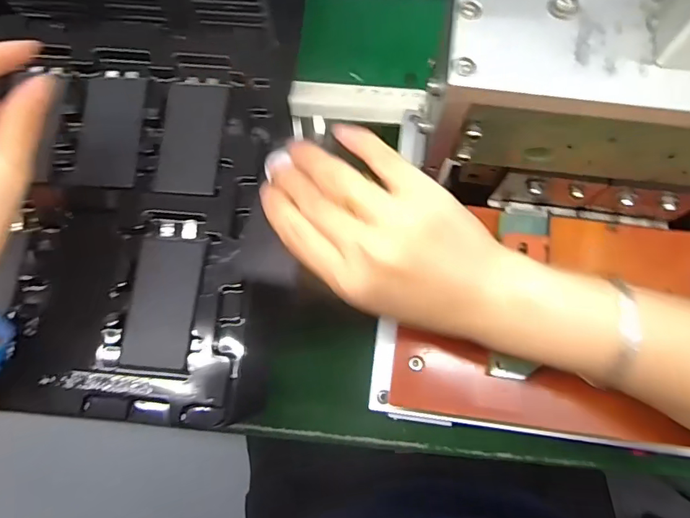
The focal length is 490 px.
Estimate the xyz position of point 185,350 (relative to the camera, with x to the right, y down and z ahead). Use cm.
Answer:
(-10.0, 5.8, 30.6)

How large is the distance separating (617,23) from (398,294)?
155 millimetres

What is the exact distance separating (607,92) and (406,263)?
0.114 m

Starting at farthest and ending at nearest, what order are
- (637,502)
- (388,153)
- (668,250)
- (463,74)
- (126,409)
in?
(637,502)
(668,250)
(126,409)
(388,153)
(463,74)

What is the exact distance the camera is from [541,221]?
1.067 feet

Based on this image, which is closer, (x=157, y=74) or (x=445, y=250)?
(x=445, y=250)

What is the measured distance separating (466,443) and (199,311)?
24.8 cm

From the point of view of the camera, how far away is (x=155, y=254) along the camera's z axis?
32.2 cm

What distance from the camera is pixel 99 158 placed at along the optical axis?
341 mm

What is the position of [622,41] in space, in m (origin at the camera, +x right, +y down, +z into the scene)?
(0.123, -0.096, 0.215)

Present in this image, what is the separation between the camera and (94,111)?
0.347 m

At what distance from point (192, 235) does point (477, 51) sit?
21.0 cm

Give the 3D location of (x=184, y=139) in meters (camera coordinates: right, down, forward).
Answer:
(-0.112, -0.083, 0.340)

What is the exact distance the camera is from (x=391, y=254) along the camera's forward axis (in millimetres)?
221

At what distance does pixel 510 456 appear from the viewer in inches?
15.87

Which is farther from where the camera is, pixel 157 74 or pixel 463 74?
pixel 157 74

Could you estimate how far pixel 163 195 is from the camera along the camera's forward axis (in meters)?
0.330

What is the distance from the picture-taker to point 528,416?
321 mm

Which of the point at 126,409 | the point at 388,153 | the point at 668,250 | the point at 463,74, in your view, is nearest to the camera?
the point at 463,74

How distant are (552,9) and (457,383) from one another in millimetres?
221

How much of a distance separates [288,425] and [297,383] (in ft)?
0.118

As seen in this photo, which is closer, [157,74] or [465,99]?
[465,99]

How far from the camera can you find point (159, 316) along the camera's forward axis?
311mm
